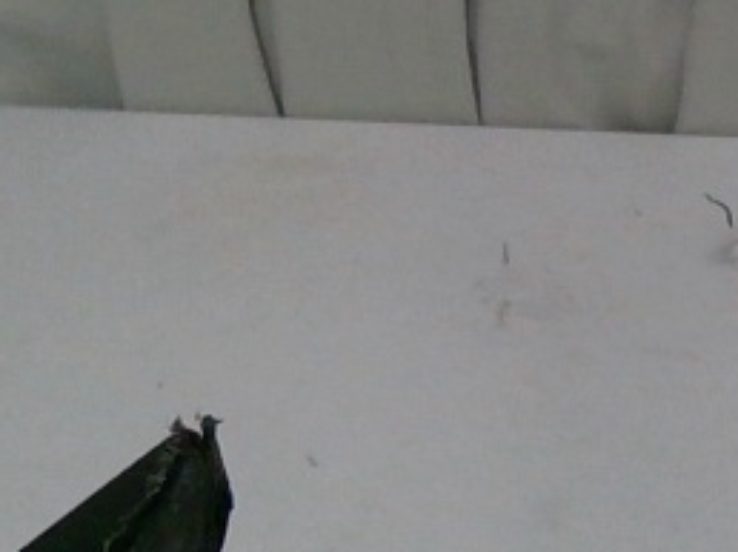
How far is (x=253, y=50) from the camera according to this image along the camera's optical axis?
2.268ft

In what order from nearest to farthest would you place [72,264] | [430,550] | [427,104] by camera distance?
[430,550], [72,264], [427,104]

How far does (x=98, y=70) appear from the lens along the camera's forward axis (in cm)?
73.3

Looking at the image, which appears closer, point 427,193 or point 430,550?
point 430,550

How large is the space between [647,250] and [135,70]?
1.087 ft

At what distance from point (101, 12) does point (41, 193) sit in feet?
0.389

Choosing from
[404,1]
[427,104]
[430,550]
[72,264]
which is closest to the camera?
[430,550]

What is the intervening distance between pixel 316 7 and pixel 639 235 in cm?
22.9

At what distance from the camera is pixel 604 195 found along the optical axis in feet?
2.063

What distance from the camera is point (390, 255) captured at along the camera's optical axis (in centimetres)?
59.4

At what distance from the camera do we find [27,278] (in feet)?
1.970

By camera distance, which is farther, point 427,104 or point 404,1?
point 427,104

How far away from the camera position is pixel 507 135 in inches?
27.20

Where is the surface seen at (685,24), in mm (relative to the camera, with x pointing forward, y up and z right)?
(631, 145, 181)

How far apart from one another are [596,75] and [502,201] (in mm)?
107

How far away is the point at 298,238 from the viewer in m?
0.612

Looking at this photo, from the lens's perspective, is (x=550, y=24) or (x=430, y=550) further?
(x=550, y=24)

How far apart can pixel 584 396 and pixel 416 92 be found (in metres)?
0.264

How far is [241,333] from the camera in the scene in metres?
0.551

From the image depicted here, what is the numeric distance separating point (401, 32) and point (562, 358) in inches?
9.44

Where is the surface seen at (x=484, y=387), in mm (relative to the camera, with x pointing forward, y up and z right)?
(507, -49, 52)

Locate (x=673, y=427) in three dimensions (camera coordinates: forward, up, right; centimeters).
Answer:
(47.6, -6.5, 12.9)

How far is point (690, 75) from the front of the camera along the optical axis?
649 mm
